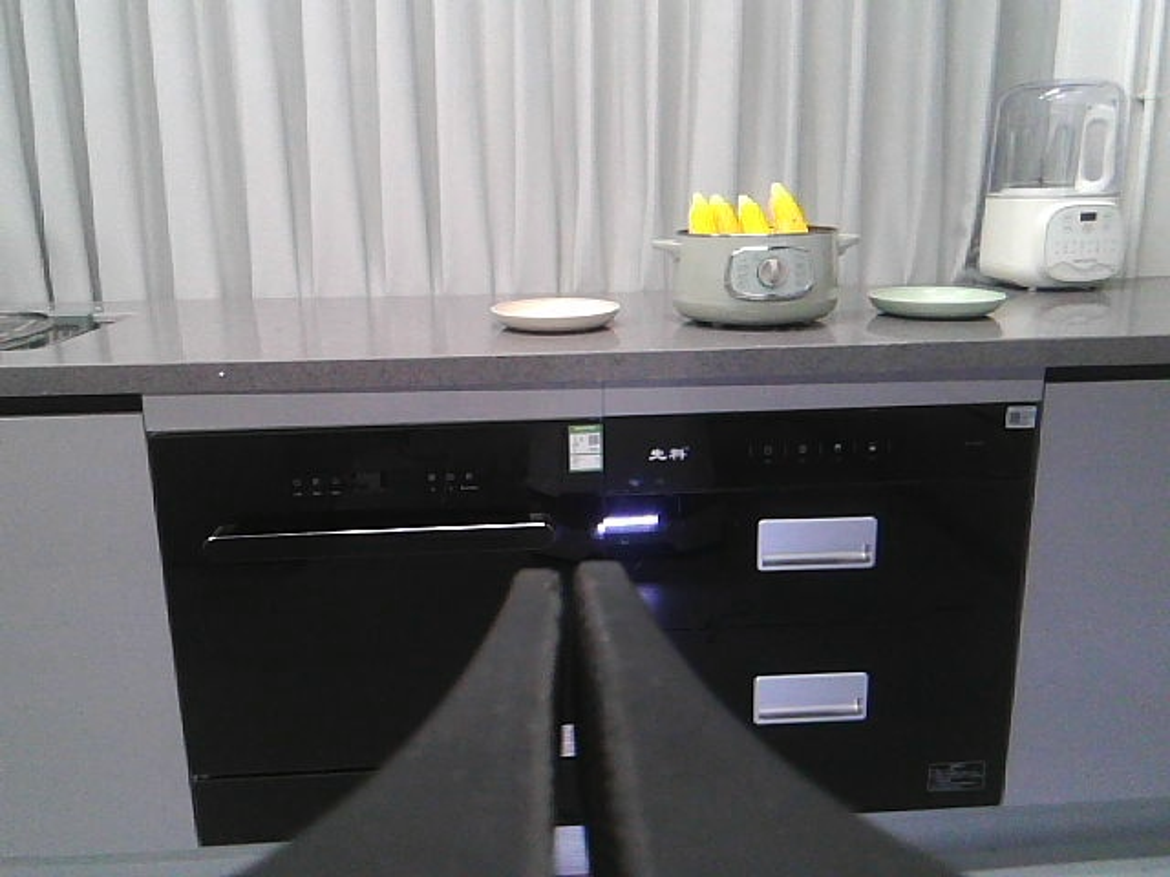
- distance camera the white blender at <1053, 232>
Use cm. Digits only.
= 157.7
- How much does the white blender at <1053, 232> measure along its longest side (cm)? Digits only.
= 35.8
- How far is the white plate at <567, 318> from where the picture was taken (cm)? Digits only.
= 127.9
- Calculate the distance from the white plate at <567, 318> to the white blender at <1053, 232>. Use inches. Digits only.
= 35.7
